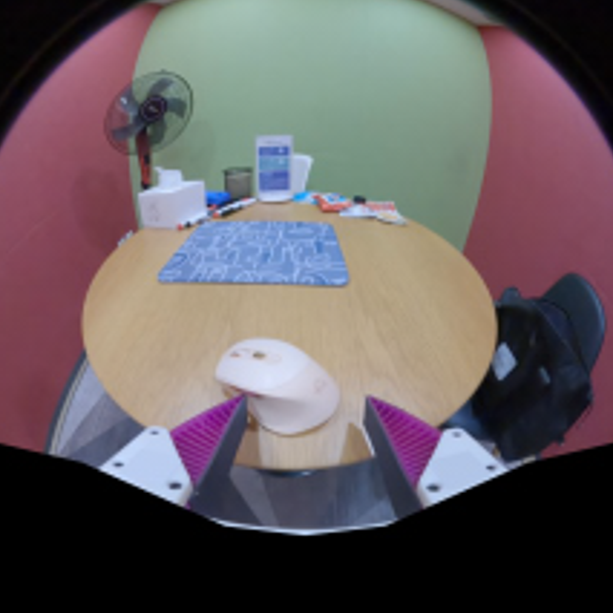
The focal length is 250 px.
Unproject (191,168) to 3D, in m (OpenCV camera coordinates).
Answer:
(-0.702, -0.845, 1.251)

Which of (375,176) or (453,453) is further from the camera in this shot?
(375,176)

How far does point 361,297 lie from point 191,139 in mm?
1472

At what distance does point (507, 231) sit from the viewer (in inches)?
43.19

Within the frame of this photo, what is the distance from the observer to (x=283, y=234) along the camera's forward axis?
1.577 ft

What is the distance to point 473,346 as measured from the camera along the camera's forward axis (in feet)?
0.895

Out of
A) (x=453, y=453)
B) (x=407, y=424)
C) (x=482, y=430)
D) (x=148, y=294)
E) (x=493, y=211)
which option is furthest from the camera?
(x=493, y=211)

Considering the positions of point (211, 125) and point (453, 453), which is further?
point (211, 125)

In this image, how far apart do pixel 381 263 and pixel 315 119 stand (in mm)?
1188

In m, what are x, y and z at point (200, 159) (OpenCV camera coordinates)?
(-0.639, -0.883, 1.225)

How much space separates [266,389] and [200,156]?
5.057 ft

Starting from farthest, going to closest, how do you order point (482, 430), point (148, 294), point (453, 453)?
point (482, 430)
point (148, 294)
point (453, 453)

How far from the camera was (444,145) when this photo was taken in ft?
3.751

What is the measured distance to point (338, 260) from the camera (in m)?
0.409

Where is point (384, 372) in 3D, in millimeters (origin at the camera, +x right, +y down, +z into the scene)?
(79, 67, 241)

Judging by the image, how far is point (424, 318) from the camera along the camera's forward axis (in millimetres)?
314

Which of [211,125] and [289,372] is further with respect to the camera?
[211,125]

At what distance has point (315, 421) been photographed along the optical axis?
18.2 centimetres

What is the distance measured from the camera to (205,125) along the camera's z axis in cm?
108.4

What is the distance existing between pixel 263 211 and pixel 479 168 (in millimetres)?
1575

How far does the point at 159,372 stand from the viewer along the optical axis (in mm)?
217

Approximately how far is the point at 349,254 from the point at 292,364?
0.996 ft

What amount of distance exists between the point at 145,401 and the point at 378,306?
11.68 inches
